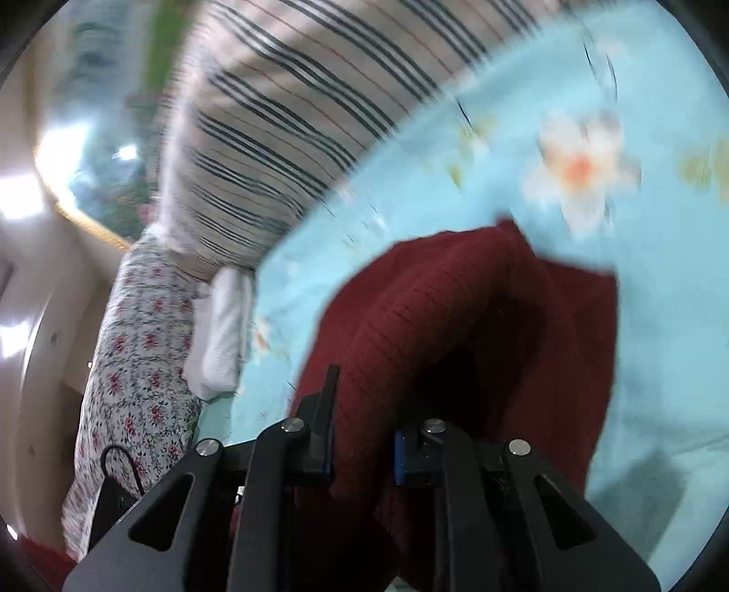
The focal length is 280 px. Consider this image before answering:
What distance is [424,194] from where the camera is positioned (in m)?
0.28

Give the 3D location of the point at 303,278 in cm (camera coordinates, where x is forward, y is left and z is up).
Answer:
(46.3, 9.5, 3.7)

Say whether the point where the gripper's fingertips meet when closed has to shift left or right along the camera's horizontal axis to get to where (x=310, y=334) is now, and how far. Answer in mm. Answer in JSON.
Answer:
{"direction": "left", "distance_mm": 74}

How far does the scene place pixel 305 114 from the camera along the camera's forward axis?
31.3 cm

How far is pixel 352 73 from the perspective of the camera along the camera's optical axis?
25.7 centimetres

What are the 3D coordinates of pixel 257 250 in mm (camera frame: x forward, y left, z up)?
(608, 236, 113)

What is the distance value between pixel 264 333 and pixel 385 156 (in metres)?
0.41

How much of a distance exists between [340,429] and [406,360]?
0.03 metres

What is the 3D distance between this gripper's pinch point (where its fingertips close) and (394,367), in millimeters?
43

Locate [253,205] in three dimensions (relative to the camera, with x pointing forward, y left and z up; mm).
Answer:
(483, 203, 179)

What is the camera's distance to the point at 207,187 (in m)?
0.45

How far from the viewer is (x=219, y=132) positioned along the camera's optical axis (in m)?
0.34

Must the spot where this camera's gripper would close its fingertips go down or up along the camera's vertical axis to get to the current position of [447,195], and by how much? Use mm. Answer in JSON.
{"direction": "up", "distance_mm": 140}

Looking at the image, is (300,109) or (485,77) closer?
(485,77)

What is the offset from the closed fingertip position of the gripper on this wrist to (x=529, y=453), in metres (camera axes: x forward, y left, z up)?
(-0.067, -0.049, -0.009)

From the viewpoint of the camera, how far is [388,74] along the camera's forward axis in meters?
0.25

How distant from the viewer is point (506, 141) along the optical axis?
0.20m

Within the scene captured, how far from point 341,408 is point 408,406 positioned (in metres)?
0.02

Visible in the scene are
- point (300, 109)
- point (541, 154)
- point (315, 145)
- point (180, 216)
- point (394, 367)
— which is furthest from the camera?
point (180, 216)

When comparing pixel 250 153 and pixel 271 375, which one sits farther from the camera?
pixel 271 375

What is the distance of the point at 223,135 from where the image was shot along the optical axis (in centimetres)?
34.3

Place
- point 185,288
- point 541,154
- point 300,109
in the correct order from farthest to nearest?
point 185,288 > point 300,109 > point 541,154

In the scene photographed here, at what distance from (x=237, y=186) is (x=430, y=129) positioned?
34.6 cm

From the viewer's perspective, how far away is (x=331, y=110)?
30.5cm

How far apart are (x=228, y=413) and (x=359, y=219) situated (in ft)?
1.80

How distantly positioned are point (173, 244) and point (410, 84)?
712 millimetres

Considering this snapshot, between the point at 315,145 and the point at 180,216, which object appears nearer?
the point at 315,145
